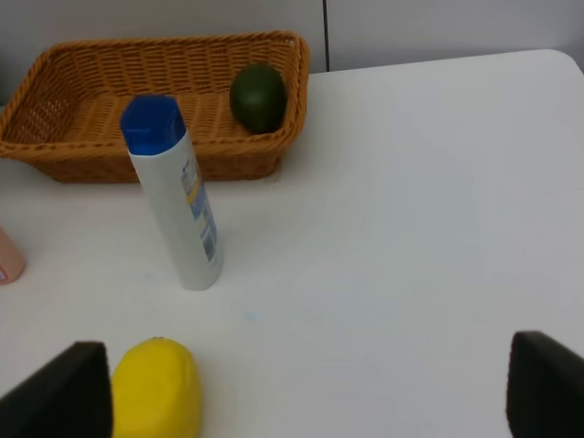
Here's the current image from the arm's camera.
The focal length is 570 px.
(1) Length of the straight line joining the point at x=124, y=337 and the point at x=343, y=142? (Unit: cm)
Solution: 28.5 cm.
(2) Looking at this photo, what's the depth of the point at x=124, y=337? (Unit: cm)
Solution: 44.9 cm.
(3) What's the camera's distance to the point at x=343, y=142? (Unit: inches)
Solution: 23.0 in.
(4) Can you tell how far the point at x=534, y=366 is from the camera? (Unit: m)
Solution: 0.106 m.
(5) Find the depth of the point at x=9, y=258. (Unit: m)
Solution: 0.487 m.
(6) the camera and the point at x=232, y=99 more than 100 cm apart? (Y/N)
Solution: N.
